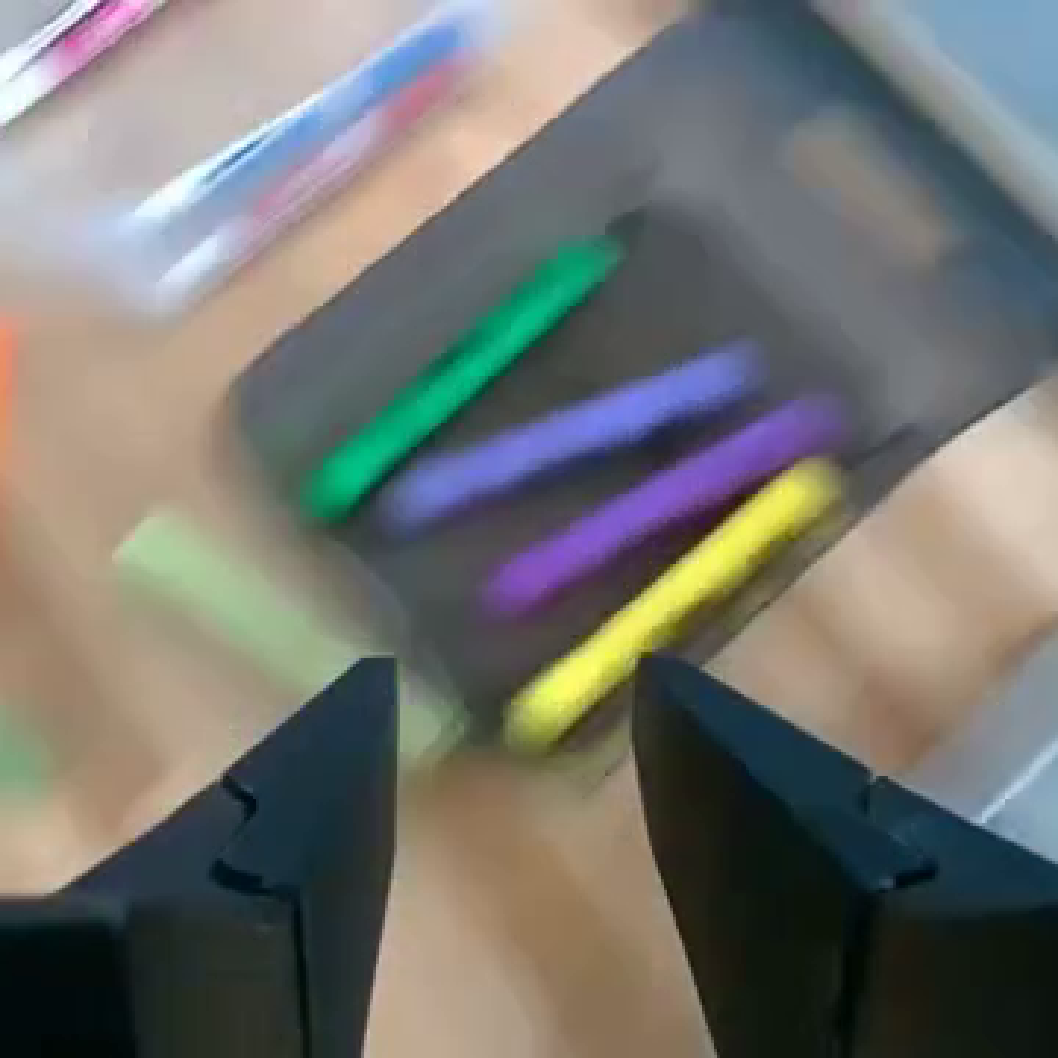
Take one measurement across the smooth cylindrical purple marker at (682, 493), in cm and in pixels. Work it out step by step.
Physical span: about 13.4 cm
Edges: (486, 597), (839, 410)
Span in pixels = sqrt((839 - 486)^2 + (597 - 410)^2) = 399 px
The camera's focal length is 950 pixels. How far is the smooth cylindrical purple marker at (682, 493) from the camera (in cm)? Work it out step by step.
Distance from the camera = focal length * physical span / span in pixels = 950 * 13.4 / 399 = 31.9 cm
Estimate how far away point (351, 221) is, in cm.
34.0
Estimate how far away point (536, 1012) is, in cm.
28.7
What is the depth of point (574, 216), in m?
0.337
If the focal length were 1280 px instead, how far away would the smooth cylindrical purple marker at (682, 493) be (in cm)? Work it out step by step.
Distance from the camera = focal length * physical span / span in pixels = 1280 * 13.4 / 399 = 43.0 cm
